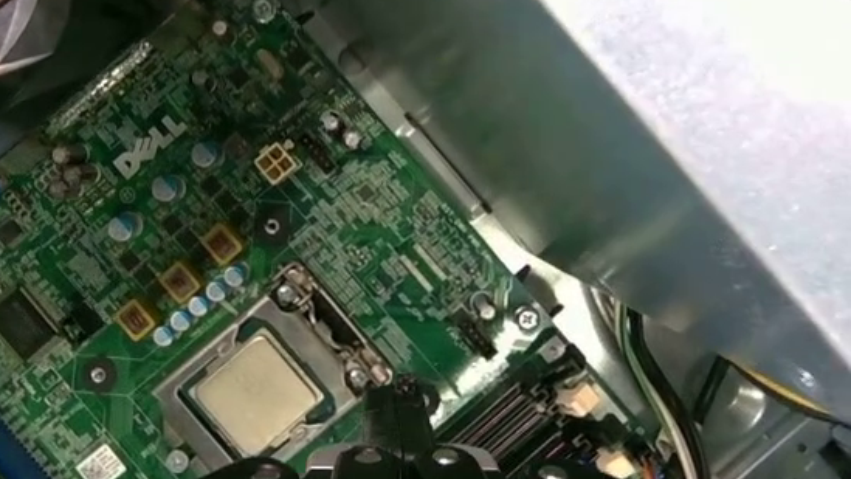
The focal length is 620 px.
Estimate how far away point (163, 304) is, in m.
0.200
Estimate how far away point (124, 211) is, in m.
0.202
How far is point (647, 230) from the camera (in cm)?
8.3
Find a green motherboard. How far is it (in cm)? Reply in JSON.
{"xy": [216, 251], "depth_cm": 19.6}
